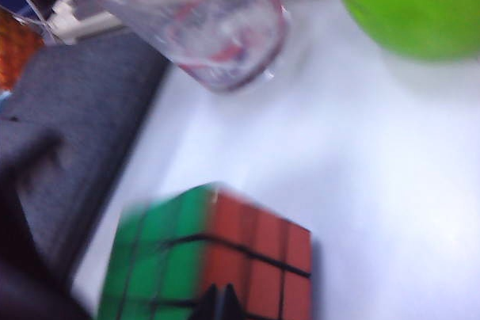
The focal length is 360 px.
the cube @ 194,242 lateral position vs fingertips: Left: 0.4in.
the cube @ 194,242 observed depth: 4.3in.
